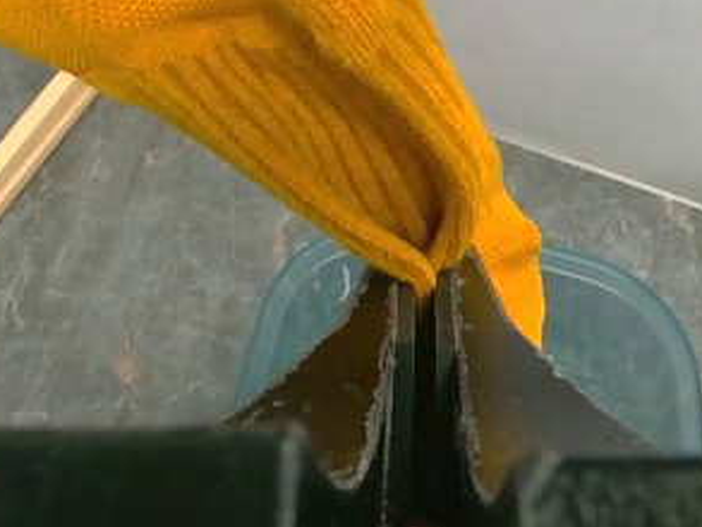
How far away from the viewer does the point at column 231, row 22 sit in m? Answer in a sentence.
The distance between the camera and the point at column 231, row 22 comes out to 0.111 metres.
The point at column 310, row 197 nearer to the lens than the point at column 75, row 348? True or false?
true
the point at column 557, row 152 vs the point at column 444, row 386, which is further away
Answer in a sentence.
From the camera's viewpoint, the farther of the point at column 557, row 152 and the point at column 444, row 386 is the point at column 557, row 152.
